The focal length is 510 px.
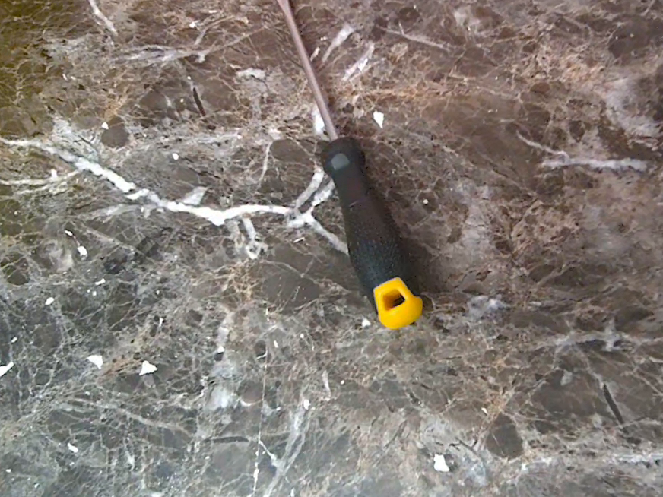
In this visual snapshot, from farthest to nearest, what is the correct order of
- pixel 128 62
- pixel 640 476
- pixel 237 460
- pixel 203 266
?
1. pixel 128 62
2. pixel 203 266
3. pixel 237 460
4. pixel 640 476

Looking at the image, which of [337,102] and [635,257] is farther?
[337,102]

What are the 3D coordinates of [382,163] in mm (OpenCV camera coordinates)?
(27, -39, 252)

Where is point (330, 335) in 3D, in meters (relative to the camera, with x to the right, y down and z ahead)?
(0.001, 0.038, 0.244)

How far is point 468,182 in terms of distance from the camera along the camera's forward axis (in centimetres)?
23.9

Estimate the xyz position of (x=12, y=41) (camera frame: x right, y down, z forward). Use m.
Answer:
(-0.178, -0.111, 0.319)

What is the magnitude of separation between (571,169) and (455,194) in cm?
5.5

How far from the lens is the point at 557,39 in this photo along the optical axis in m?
0.238

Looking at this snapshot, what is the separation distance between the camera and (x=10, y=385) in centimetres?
28.2

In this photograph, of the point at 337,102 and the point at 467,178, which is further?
the point at 337,102

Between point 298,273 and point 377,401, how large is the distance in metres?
0.068

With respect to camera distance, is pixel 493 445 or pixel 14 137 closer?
pixel 493 445

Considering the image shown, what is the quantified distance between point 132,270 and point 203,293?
0.040m

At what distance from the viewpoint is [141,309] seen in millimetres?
271

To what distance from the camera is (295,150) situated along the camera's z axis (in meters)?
0.265

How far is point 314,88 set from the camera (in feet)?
0.866

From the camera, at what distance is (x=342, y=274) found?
0.248 meters

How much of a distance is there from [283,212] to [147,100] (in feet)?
0.322

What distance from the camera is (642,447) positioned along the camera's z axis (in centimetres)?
20.1

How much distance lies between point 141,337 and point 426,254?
0.477ft

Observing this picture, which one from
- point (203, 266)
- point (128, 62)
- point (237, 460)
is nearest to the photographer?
point (237, 460)

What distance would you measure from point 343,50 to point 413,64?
3.8 centimetres

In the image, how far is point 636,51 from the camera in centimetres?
22.7
